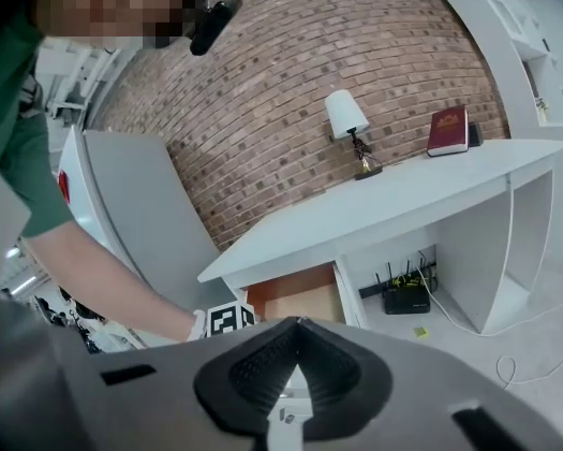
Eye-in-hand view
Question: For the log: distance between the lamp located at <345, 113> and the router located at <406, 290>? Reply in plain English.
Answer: roughly 97.2cm

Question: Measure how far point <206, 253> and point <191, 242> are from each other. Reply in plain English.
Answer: 11.6cm

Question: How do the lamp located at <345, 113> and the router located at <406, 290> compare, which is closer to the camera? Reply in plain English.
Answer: the lamp

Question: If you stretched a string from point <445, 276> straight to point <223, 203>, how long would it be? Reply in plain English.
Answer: They're about 135.7cm apart.

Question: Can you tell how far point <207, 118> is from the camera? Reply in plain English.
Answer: 82.6cm.

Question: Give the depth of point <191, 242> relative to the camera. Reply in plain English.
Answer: 83.3cm, roughly.

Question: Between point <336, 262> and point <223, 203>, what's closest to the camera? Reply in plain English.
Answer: Looks like point <336, 262>.

